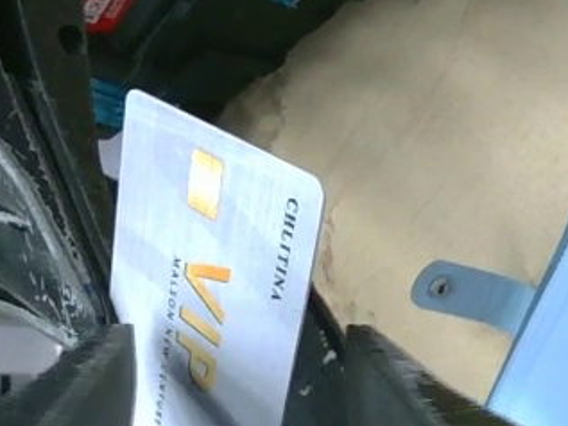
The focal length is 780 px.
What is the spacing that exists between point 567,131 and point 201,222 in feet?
0.714

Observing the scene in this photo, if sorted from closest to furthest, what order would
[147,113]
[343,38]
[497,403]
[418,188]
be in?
1. [147,113]
2. [497,403]
3. [418,188]
4. [343,38]

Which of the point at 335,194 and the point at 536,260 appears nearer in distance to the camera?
the point at 536,260

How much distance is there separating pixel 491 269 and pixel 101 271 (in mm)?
215

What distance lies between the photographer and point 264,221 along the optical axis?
12.5cm

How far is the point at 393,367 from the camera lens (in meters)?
0.114

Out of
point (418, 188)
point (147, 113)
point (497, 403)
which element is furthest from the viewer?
point (418, 188)

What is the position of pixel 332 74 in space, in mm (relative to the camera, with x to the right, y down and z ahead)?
(29, -85, 479)

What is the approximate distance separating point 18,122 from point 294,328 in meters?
0.092

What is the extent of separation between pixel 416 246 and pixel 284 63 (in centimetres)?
20.4

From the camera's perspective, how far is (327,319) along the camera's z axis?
43.7 cm

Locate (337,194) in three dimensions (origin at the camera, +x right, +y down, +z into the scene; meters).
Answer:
(0.031, -0.011, 0.458)

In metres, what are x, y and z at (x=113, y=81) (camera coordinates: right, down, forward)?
(-0.108, -0.083, 0.485)

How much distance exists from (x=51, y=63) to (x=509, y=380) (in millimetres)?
210

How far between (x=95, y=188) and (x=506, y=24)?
0.771 feet

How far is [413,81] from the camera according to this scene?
1.329 feet

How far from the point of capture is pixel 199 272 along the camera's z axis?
0.139 meters

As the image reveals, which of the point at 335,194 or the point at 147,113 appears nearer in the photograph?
the point at 147,113

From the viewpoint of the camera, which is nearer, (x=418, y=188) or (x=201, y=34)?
(x=418, y=188)

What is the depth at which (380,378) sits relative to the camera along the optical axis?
4.37 inches

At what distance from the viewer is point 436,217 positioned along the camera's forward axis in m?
0.375

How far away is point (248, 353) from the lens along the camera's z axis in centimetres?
13.1

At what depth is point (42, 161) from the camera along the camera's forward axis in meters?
0.175
